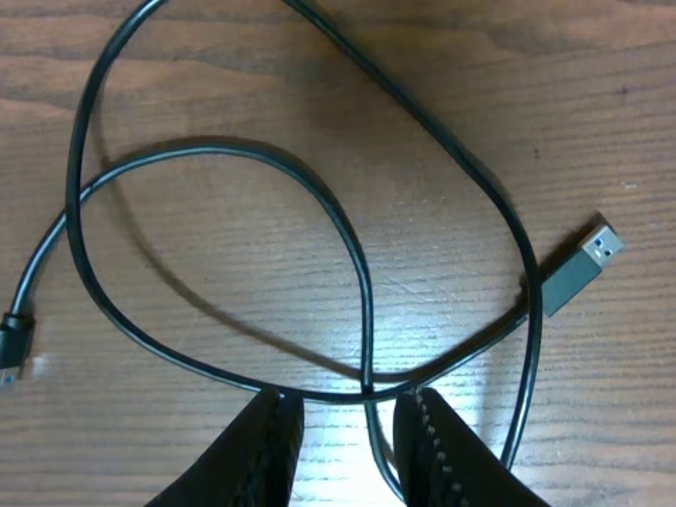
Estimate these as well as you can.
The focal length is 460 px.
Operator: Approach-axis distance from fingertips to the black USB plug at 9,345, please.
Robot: 8.6 centimetres
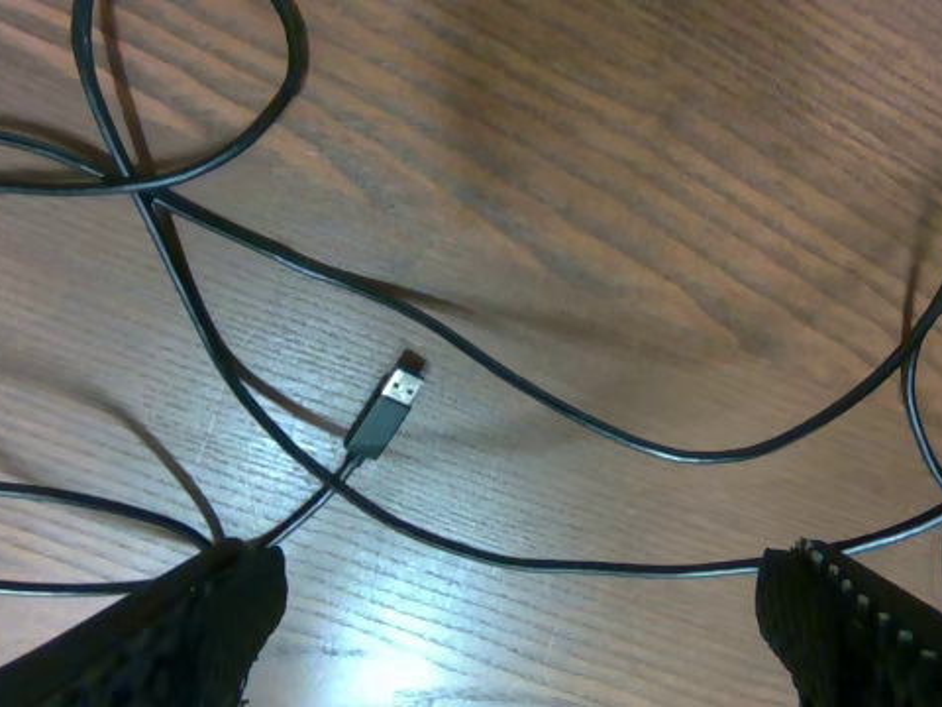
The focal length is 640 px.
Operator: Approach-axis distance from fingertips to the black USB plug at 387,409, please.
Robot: 13.9 centimetres
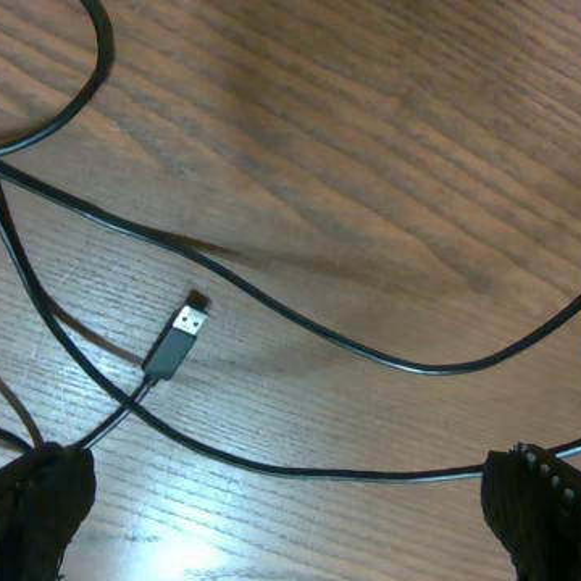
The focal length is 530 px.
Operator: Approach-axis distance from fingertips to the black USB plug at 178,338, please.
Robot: 14.0 centimetres
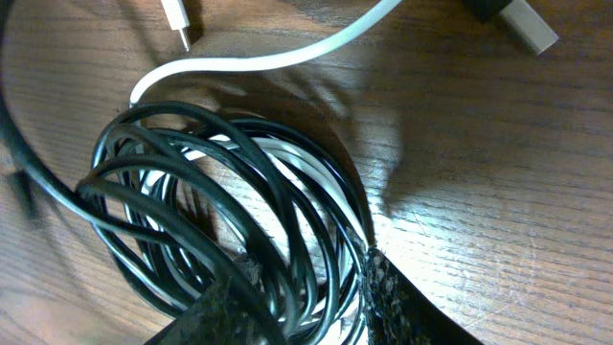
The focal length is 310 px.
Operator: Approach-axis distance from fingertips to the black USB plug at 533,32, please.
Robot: 1.3 centimetres
